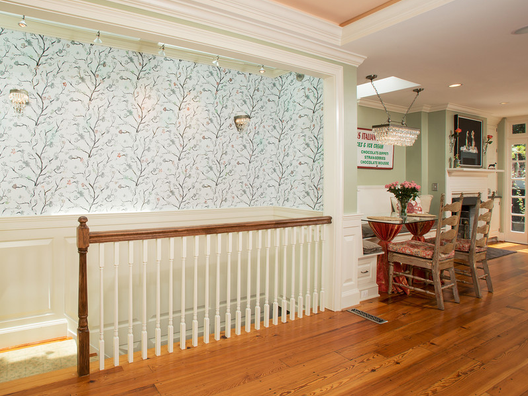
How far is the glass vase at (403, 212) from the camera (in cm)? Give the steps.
Endpoints: (403, 199), (403, 223)
Physical span ≈ 28.0 cm
Span in the image = 223 − 199 = 24 px
Focal length ≈ 340 px
Distance = focal length × physical span ÷ span in the image = 340 × 28.0 ÷ 24 = 396.7 cm
